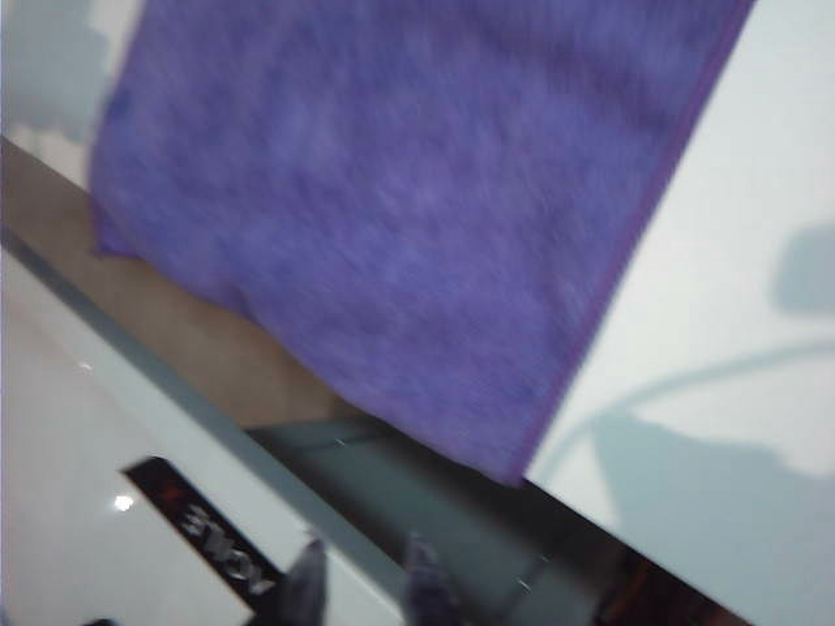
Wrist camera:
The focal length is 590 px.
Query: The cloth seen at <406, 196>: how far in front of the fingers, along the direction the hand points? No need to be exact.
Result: About 16 cm
